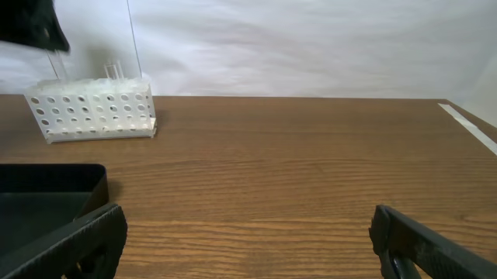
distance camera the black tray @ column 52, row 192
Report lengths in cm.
~33.4 cm.
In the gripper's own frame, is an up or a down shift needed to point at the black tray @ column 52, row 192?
Down.
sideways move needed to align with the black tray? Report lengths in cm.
26.1 cm to the left.
